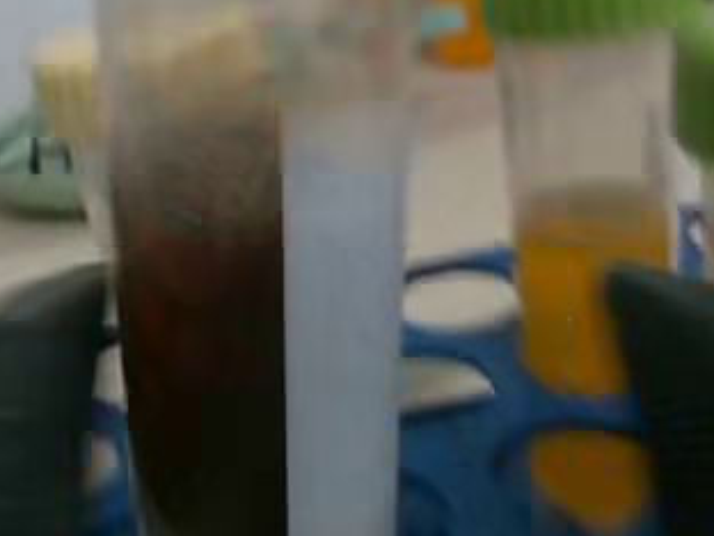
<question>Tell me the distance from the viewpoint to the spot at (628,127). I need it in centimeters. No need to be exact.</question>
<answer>15</answer>
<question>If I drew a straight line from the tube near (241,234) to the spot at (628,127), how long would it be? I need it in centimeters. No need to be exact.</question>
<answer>9</answer>
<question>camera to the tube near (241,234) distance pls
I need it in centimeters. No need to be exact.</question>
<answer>8</answer>
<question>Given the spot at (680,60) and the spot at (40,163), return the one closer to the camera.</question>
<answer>spot at (680,60)</answer>
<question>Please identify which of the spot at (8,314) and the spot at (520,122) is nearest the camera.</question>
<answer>spot at (8,314)</answer>
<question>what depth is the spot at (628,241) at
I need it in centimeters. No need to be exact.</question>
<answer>16</answer>
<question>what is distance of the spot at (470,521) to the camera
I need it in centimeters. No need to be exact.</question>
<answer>14</answer>
